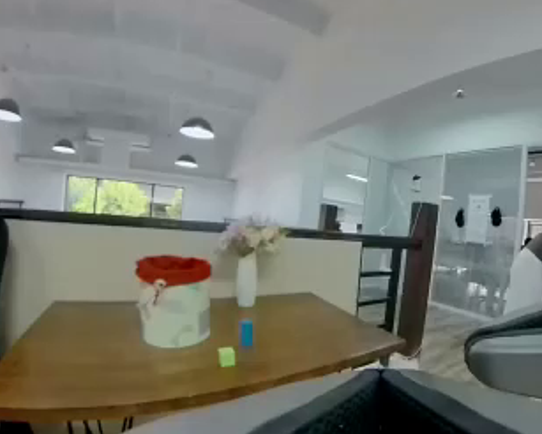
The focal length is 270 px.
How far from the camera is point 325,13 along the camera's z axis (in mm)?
3052

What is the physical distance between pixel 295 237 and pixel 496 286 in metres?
2.984

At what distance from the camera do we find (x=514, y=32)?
3.133 feet

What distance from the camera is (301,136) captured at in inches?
138.18

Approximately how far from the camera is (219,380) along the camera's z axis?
1.653 ft

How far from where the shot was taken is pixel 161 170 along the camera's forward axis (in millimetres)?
6571

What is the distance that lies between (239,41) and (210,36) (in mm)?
409

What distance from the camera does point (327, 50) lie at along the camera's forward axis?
10.182 ft

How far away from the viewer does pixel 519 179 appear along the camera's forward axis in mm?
2223

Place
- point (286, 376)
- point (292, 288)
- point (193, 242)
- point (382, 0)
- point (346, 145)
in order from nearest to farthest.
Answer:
1. point (286, 376)
2. point (193, 242)
3. point (292, 288)
4. point (382, 0)
5. point (346, 145)

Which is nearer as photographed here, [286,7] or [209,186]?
[286,7]

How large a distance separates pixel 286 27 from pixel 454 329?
14.789ft

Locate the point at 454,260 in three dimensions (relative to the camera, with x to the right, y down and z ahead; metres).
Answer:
(2.471, 0.589, 3.018)

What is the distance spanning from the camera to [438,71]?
1505 mm

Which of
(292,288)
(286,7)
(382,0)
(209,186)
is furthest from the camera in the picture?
(209,186)

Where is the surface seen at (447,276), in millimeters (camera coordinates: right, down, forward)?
(2421, 838, 3103)

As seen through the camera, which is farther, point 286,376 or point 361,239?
point 361,239

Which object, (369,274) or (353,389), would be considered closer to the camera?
(353,389)

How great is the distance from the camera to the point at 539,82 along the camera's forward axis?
1.914 meters

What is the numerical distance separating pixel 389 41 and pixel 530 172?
2336 millimetres

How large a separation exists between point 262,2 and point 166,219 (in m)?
3.290

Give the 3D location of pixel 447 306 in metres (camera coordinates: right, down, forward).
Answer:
(2.415, 1.288, 3.051)

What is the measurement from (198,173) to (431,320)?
5.985m
